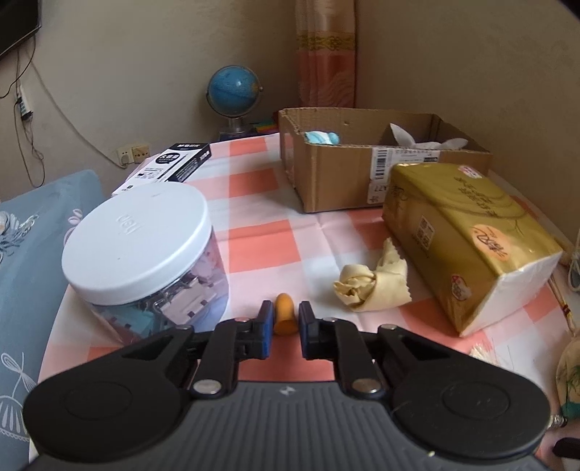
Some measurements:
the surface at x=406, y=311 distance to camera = 0.17 meters
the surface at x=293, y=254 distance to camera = 0.22 meters
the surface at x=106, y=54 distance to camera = 0.78 meters
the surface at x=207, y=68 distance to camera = 0.97 meters
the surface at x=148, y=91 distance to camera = 0.97 meters
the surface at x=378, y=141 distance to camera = 0.35 meters
